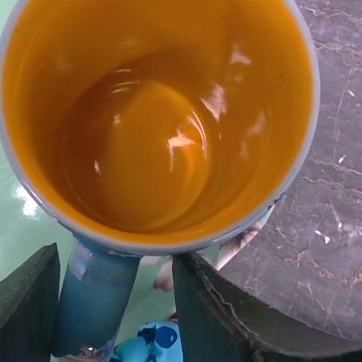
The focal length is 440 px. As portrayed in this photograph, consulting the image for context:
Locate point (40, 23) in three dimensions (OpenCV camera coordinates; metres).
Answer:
(-0.034, -0.039, 0.105)

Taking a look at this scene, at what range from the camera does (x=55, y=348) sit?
0.404 feet

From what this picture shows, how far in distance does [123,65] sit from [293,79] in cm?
5.4

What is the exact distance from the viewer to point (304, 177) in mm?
241

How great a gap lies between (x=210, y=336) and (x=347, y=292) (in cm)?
17.7

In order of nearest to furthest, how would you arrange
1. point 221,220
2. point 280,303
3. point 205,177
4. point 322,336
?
point 322,336
point 221,220
point 205,177
point 280,303

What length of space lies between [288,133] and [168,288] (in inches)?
4.88

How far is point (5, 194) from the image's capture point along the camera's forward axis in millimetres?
212

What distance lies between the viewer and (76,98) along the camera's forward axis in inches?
5.45

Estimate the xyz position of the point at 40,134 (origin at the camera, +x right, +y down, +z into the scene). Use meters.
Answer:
(-0.040, -0.013, 0.122)

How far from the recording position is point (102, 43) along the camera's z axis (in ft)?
0.419

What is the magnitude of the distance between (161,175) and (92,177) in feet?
0.075

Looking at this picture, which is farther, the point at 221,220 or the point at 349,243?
the point at 349,243

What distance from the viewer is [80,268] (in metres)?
0.124

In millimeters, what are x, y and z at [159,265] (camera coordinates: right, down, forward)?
(-11, 43, 220)

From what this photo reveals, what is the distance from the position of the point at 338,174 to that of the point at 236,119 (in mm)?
126

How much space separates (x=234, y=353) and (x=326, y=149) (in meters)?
0.196

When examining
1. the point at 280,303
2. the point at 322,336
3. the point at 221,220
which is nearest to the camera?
the point at 322,336

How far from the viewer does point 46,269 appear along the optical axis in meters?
0.113

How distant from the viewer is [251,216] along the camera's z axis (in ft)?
0.343

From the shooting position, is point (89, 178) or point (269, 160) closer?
point (269, 160)

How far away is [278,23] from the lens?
11.1 centimetres
